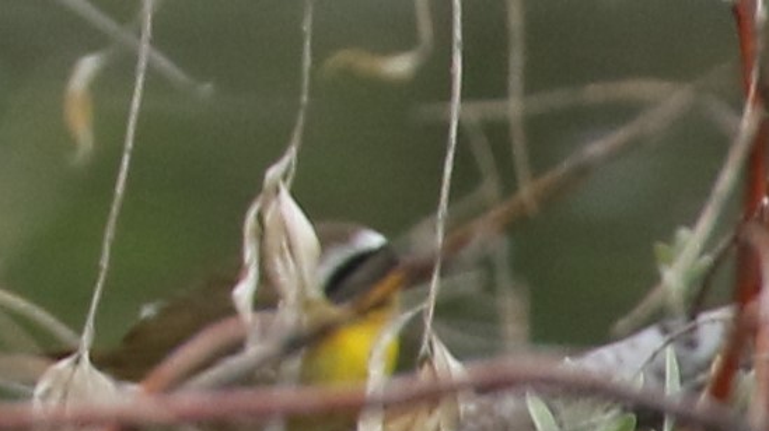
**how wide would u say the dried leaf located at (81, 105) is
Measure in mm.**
It's about 7 mm across.

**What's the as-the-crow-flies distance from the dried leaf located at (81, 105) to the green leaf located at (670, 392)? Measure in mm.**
It comes to 148 mm.

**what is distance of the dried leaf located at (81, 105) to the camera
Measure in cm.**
Approximately 68.0 cm.

